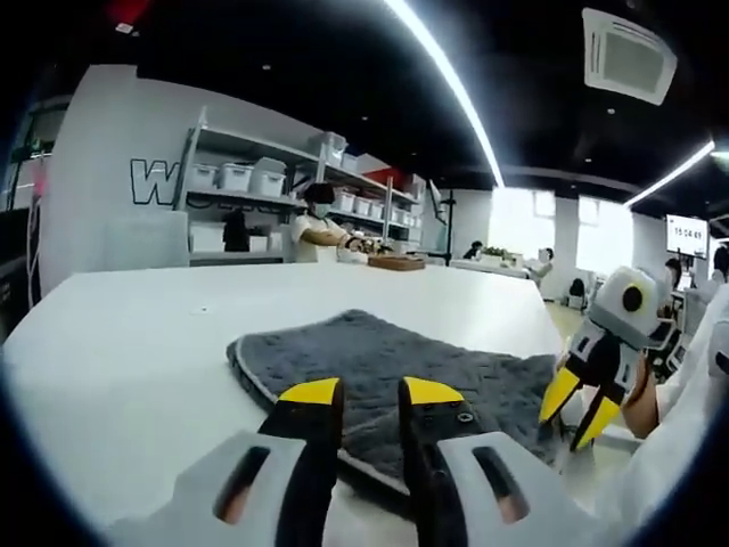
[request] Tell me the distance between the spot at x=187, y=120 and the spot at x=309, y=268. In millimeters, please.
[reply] around 2355 millimeters
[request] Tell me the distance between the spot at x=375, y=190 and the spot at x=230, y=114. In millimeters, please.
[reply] around 2523 millimeters
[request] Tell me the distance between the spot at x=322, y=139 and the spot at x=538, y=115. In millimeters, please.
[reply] around 2867 millimeters
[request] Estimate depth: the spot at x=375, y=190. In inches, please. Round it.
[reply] around 149 inches
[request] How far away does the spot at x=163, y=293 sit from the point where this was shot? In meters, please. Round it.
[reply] around 0.43 meters
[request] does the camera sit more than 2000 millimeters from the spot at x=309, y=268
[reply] nope
